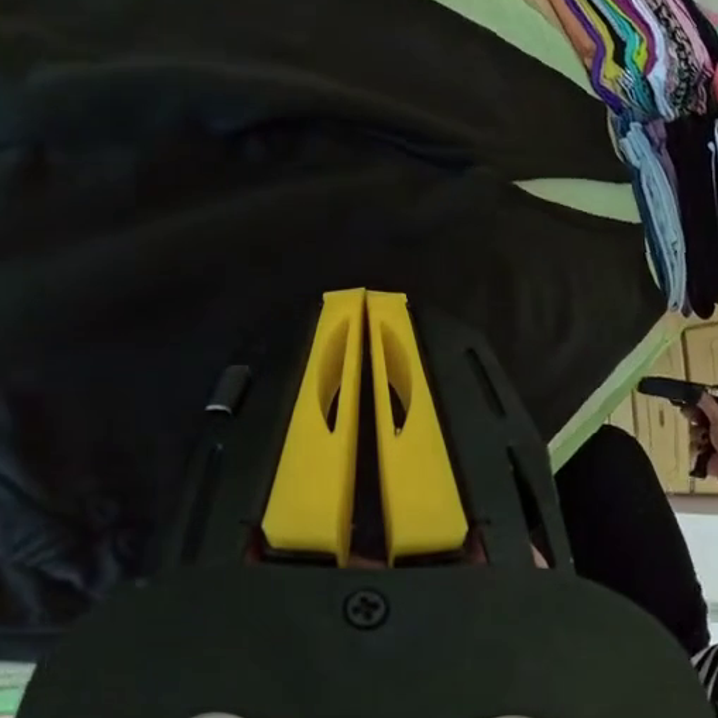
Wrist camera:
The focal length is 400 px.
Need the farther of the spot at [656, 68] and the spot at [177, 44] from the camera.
the spot at [656, 68]
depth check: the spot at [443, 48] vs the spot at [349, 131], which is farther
the spot at [443, 48]
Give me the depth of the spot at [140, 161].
0.193 meters
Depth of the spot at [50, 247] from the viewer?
0.164 meters
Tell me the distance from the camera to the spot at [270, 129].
0.241 meters
